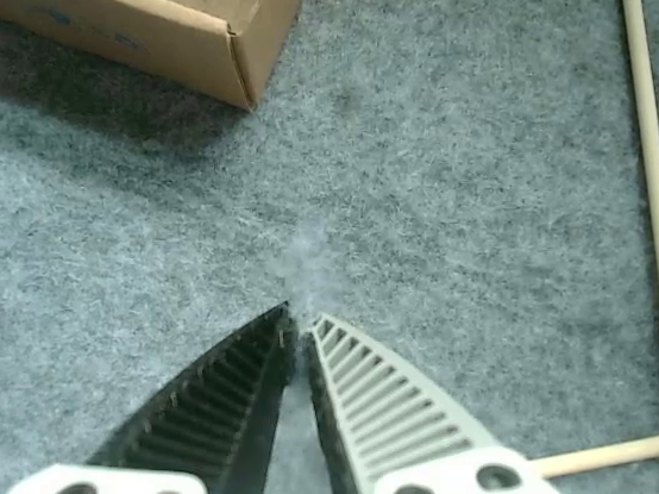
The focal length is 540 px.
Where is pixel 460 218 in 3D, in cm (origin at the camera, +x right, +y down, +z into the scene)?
(4.5, -1.0, 18.3)

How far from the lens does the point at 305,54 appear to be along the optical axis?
191 millimetres

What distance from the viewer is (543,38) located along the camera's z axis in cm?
19.3

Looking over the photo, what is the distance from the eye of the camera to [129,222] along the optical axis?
7.14 inches

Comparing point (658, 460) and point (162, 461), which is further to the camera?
point (658, 460)

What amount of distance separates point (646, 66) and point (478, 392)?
5.00 inches

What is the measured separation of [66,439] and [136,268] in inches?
2.27

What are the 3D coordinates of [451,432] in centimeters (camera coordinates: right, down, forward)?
(2.0, 3.0, 8.9)

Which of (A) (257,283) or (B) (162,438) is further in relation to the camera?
(A) (257,283)

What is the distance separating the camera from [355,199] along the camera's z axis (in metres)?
0.184

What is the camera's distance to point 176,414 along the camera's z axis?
3.70 inches

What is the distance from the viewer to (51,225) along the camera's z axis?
181 mm

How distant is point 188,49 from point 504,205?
0.113m

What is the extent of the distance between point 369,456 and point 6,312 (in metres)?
0.144

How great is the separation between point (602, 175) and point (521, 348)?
6.6 centimetres

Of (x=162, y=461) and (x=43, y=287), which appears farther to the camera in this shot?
(x=43, y=287)

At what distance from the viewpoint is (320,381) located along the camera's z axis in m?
0.114

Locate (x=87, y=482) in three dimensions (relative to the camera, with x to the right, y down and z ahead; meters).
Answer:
(-0.033, 0.032, 0.074)

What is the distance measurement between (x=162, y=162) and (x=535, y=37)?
140 millimetres

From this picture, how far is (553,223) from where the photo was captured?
0.184 metres

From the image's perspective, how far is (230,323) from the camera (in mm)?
177
